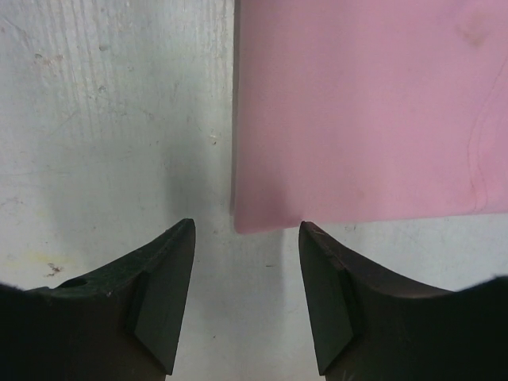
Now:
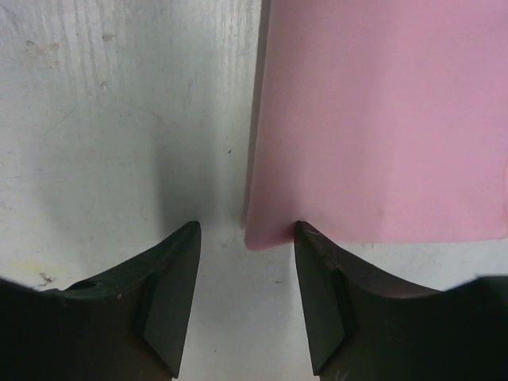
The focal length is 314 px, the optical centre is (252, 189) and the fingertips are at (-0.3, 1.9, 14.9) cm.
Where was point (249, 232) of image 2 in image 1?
[238, 218]
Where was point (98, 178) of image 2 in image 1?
[99, 172]
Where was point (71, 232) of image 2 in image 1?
[76, 224]
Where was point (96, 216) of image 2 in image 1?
[98, 207]
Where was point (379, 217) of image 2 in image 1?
[360, 199]
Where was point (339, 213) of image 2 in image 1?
[321, 197]
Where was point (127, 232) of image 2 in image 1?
[126, 222]
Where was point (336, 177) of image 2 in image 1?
[315, 163]
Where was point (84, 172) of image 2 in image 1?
[87, 167]
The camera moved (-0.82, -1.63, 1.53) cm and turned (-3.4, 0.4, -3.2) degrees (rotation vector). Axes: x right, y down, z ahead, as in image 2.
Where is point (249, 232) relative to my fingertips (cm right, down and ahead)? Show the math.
In image 1: (238, 218)
Lens distortion: small
Without the rotation = (238, 218) rotated by (3.4, -0.4, 3.2) degrees = (235, 198)
Shift in y = 198 - 232 = -34 px
Pixels from centre = 198 - 189 = 9 px
Depth = (focal length * move down - pixels from centre * move ahead) / shift = (314 * (-1.63) - 9 * 1.53) / (-34) = (-511.82 - 13.77) / (-34) = -525.59 / (-34) = 15.5 cm
Right of the camera = (x - centre x) * depth / focal length = (249 - 252) * 15.5 / 314 = -0.1 cm
Down from the camera = (y - centre y) * depth / focal length = (232 - 189) * 15.5 / 314 = 2.1 cm
Offset = (right, down, depth) - fingertips = (-0.1, 2.1, 15.5) - (-0.3, 1.9, 14.9) = (0.2, 0.2, 0.6) cm
If I closed now, would that point be between the fingertips? yes
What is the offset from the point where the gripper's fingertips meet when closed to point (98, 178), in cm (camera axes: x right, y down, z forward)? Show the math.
In image 1: (99, 172)
Lens distortion: small
Without the rotation = (99, 172) rotated by (3.4, -0.4, 3.2) degrees = (97, 144)
Shift in y = 144 - 178 = -34 px
Pixels from centre = 144 - 189 = -45 px
Depth = (focal length * move down - pixels from centre * move ahead) / shift = (314 * (-1.63) - (-45) * 1.53) / (-34) = (-511.82 - (-68.85)) / (-34) = -442.97 / (-34) = 13.0 cm
Right of the camera = (x - centre x) * depth / focal length = (98 - 252) * 13.0 / 314 = -6.4 cm
Down from the camera = (y - centre y) * depth / focal length = (178 - 189) * 13.0 / 314 = -0.5 cm
Offset = (right, down, depth) - fingertips = (-6.4, -0.5, 13.0) - (-0.3, 1.9, 14.9) = (-6.1, -2.4, -1.9) cm
If I closed now, would that point be between the fingertips? no
